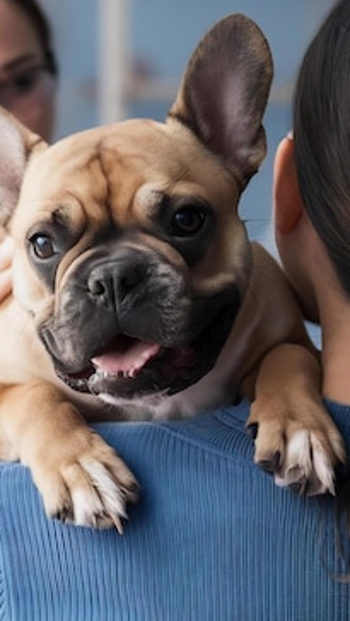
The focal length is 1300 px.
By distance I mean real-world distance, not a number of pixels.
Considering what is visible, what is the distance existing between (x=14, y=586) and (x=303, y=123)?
31 cm

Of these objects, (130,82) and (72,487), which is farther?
(130,82)

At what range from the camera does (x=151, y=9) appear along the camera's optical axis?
478 cm

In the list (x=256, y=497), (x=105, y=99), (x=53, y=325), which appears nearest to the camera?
(x=256, y=497)

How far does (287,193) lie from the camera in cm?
80

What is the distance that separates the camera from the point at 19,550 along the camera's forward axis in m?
0.71

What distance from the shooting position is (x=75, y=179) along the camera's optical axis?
90 centimetres

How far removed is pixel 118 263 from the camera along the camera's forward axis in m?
0.82

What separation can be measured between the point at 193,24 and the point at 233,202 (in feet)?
13.2

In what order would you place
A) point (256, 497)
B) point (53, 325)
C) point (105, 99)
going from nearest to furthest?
point (256, 497) → point (53, 325) → point (105, 99)

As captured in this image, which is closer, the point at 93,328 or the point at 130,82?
the point at 93,328

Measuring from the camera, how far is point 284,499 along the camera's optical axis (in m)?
0.70

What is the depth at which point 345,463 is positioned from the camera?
2.39 ft

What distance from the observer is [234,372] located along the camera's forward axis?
0.95m

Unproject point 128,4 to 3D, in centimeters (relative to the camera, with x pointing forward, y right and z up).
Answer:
(453, -16, 108)

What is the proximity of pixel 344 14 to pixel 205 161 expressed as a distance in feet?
0.65

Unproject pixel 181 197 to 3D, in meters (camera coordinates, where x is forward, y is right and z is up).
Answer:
(0.88, 0.00, 0.08)

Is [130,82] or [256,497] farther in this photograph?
[130,82]

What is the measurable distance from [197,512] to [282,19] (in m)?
4.25

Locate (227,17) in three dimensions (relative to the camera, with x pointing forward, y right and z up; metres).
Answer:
(0.86, 0.04, 0.19)

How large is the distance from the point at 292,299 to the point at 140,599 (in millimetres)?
340

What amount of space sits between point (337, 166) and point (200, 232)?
18cm

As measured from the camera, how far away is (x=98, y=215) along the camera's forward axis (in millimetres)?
888
